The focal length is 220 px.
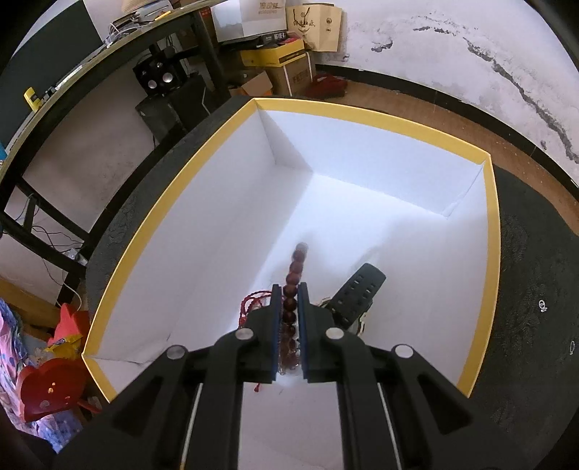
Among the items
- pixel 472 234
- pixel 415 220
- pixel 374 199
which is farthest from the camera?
pixel 374 199

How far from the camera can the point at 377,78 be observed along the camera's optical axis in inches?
43.32

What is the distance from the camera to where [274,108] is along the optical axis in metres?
0.20

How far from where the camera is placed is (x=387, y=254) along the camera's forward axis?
0.21 metres

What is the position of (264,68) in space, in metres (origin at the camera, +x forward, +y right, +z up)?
(0.912, -0.136, 0.884)

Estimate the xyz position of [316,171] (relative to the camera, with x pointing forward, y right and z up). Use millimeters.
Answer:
(266, 32, 81)

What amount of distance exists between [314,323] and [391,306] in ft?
0.43

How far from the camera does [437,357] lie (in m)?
0.12

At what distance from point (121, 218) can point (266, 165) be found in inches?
11.26

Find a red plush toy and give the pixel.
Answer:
(47, 383)

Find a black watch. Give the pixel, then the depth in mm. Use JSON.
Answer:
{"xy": [356, 293], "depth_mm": 145}

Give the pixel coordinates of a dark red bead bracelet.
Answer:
(295, 271)

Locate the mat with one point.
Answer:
(525,253)

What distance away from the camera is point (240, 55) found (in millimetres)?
906

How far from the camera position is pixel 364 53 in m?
0.98

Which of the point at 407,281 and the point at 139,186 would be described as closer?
the point at 407,281

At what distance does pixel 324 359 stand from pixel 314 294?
137 millimetres

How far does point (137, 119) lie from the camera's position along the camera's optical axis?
2.770ft

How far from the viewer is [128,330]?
0.15 m

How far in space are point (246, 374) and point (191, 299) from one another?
181mm

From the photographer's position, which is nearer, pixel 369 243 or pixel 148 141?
pixel 369 243

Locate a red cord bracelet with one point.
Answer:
[252, 302]
